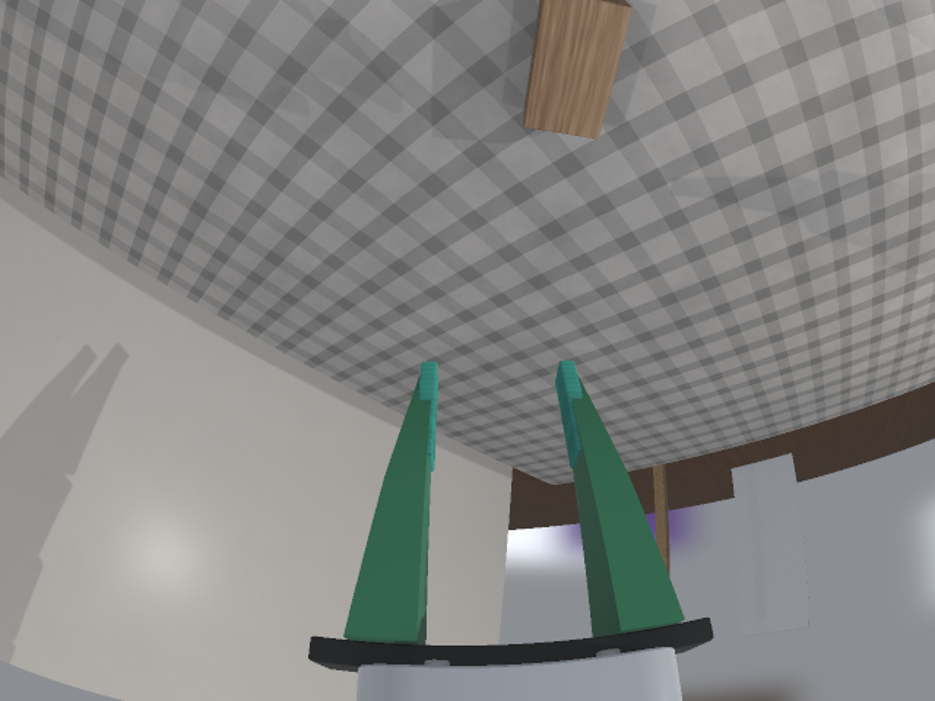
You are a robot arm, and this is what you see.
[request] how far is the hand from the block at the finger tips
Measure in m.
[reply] 0.145
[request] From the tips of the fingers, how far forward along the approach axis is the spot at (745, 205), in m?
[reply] 0.137
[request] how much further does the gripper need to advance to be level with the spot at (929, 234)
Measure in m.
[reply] 0.111
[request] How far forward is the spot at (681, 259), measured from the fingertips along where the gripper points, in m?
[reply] 0.154
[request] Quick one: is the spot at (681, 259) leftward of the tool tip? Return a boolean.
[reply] false
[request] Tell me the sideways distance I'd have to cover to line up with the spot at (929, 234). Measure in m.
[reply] 0.365 to the right
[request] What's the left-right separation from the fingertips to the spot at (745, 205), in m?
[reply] 0.174 to the right
